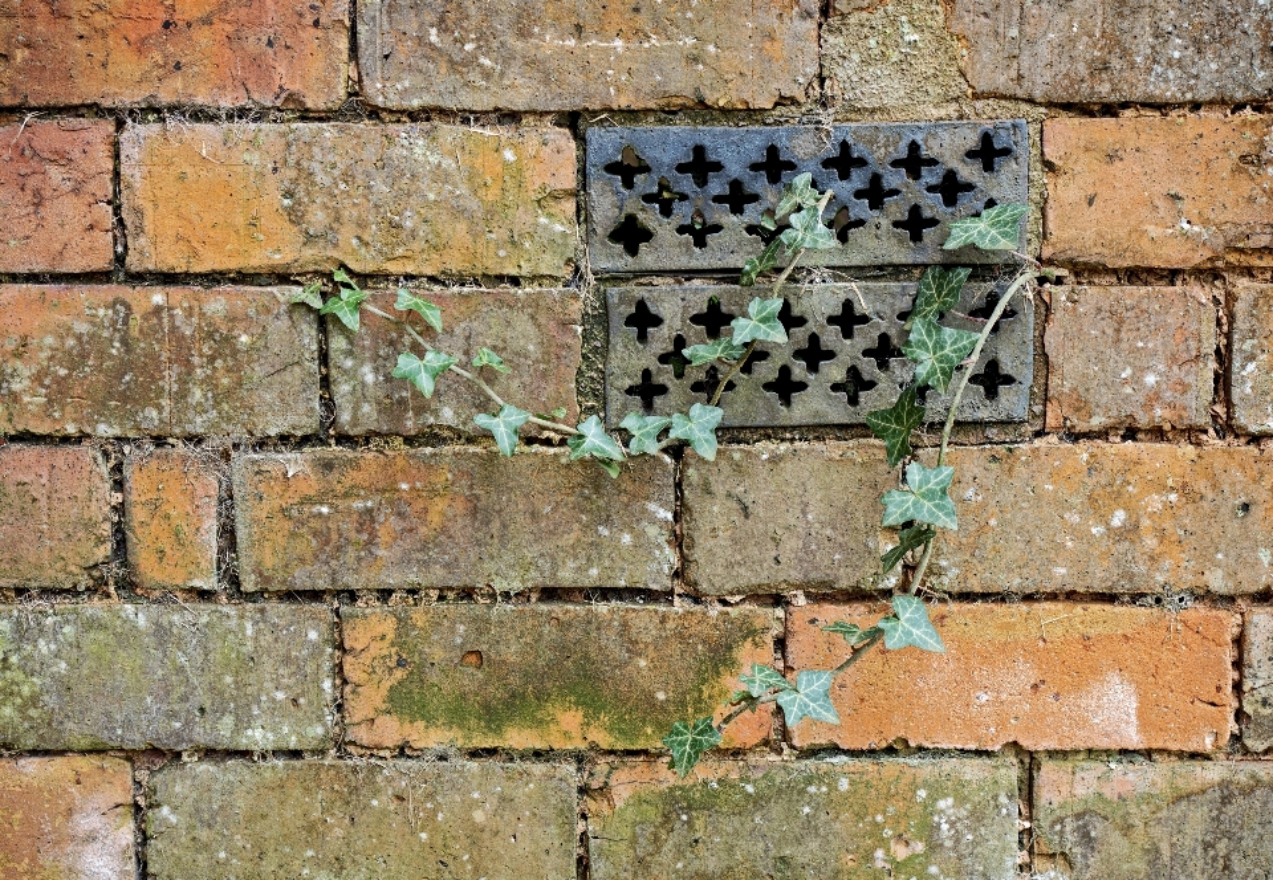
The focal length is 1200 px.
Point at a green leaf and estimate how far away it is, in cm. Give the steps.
Pixel: (989, 228)
Edges: (942, 245), (1029, 208)
Size in the image = √((1029 − 942)² + (245 − 208)²) = 95 px
Physical size ≈ 4.6 cm
Distance from the camera = focal length × physical size / size in the image = 1200 × 4.6 / 95 = 58.1 cm
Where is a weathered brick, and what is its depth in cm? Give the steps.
Pixel: (346, 199)
Edges: (123, 195), (573, 203)
Size in the image = √((573 − 123)² + (203 − 195)²) = 450 px
Physical size ≈ 22.3 cm
Distance from the camera = focal length × physical size / size in the image = 1200 × 22.3 / 450 = 59.5 cm
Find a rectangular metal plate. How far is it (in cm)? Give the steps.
Pixel: (753, 171)
Edges: (590, 203), (1028, 175)
Size in the image = √((1028 − 590)² + (203 − 175)²) = 439 px
Physical size ≈ 21.8 cm
Distance from the camera = focal length × physical size / size in the image = 1200 × 21.8 / 439 = 59.6 cm
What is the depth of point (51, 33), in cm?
59.0
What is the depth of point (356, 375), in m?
0.598
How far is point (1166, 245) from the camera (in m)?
0.595
